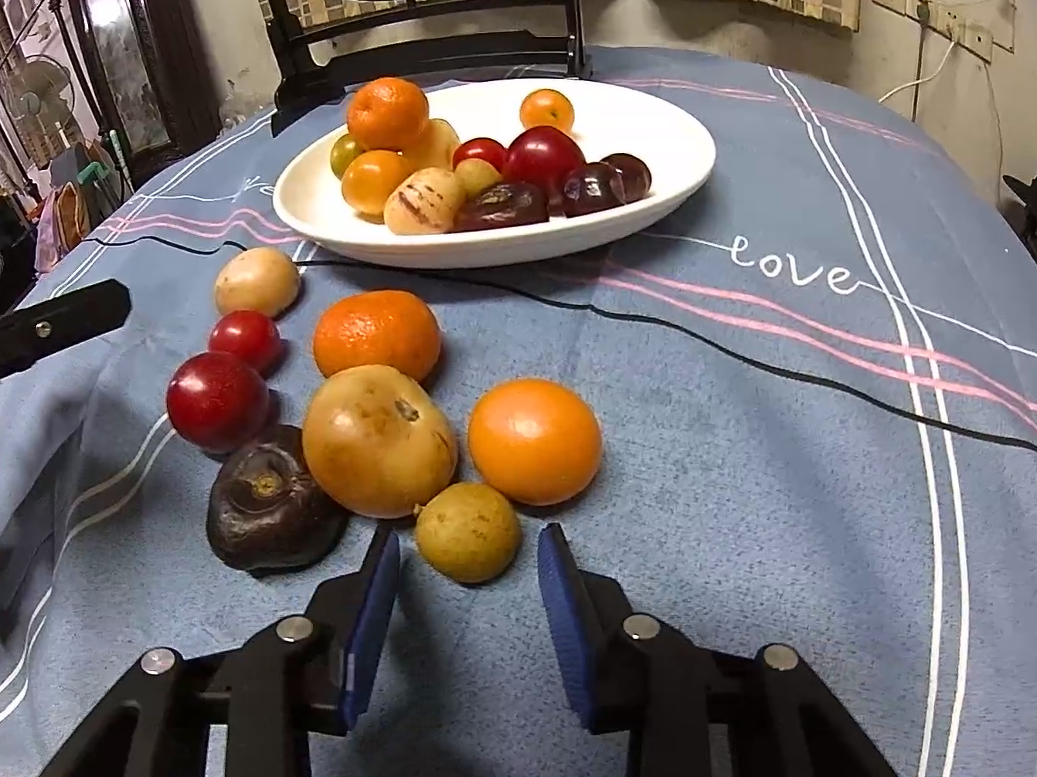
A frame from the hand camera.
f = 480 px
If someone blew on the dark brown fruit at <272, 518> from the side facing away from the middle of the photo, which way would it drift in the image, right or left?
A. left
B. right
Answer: B
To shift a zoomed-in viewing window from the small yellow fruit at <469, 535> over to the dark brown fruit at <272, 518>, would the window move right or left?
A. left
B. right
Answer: A
